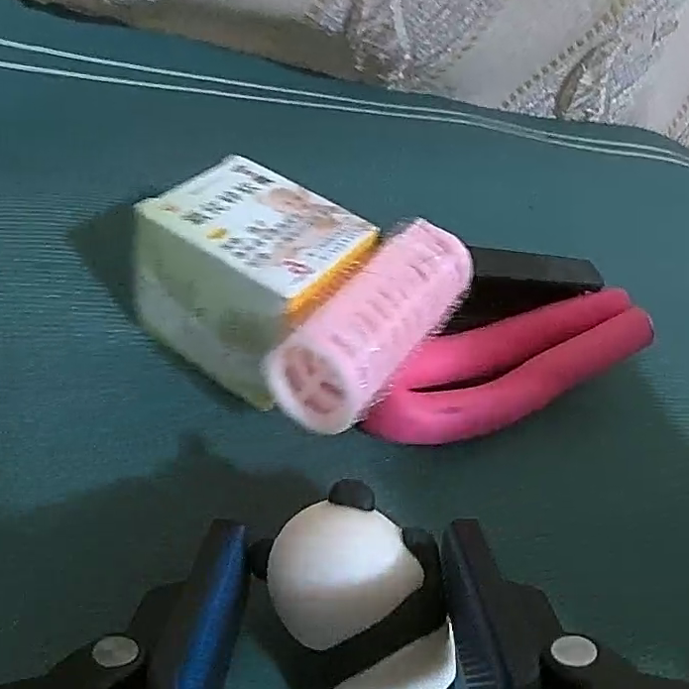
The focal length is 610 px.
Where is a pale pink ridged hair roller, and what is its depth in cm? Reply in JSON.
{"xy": [367, 330], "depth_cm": 14.1}
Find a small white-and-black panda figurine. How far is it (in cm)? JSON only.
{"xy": [359, 623], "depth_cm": 10.5}
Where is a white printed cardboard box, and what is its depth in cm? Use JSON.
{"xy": [253, 266], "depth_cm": 14.5}
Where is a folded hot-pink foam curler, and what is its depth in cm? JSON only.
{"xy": [520, 380], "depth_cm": 18.6}
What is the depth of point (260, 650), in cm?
12.7
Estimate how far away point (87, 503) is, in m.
0.140
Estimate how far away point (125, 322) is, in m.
0.180
